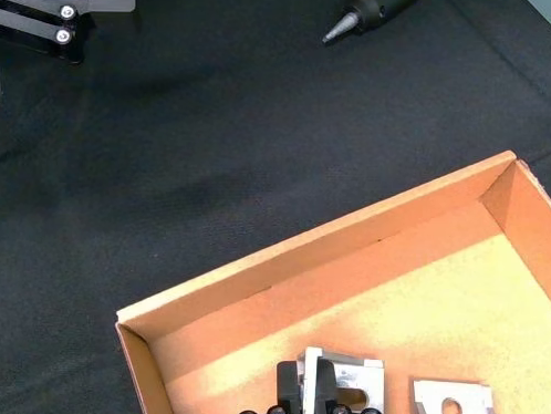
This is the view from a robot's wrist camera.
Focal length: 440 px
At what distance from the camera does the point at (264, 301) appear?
Estimated at 8.6 in.

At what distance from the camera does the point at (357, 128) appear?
Estimated at 10.6 in.

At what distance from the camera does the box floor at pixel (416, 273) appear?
Estimated at 9.0 in.

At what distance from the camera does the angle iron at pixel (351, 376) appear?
Estimated at 7.2 in.

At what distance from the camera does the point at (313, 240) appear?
Estimated at 7.7 in.

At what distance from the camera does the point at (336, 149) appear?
Estimated at 10.4 in.

